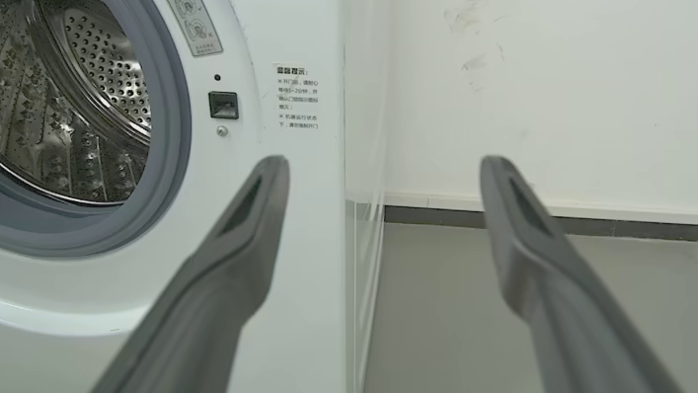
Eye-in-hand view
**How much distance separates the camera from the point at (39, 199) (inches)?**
22.2 inches

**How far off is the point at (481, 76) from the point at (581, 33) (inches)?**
8.0 inches

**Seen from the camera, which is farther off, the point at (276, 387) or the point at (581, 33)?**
the point at (581, 33)

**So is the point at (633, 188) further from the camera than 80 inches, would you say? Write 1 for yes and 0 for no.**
0

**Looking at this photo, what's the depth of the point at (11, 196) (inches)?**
21.8 inches

